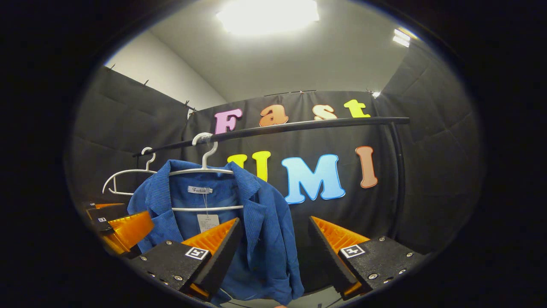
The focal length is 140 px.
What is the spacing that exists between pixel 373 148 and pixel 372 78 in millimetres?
2361

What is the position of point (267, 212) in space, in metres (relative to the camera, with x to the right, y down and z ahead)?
(-0.014, 0.131, 0.267)

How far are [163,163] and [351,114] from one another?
1532 millimetres

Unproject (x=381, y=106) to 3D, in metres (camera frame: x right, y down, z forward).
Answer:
(0.832, -0.448, 0.752)

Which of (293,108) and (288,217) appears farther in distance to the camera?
(293,108)

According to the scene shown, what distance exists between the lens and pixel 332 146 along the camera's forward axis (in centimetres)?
80.8

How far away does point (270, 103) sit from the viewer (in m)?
1.101

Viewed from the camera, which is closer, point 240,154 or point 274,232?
point 274,232

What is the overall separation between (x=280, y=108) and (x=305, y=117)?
231 millimetres

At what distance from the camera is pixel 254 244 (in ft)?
0.748

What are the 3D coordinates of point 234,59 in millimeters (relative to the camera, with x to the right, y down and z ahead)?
(-634, -1742, 1572)

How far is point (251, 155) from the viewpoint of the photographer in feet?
3.097

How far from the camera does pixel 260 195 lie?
285 mm

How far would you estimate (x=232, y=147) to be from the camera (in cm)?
100.8

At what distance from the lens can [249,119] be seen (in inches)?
42.68

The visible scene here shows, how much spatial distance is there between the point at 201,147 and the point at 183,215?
939 mm

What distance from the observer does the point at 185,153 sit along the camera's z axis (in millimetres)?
1047

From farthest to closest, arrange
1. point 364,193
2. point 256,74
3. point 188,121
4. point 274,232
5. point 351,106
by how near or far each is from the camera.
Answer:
1. point 256,74
2. point 188,121
3. point 351,106
4. point 364,193
5. point 274,232

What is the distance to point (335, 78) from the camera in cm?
201.7

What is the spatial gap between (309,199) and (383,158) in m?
0.578

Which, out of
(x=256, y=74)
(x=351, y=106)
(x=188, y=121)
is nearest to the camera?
(x=351, y=106)

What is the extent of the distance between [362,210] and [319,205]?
293mm
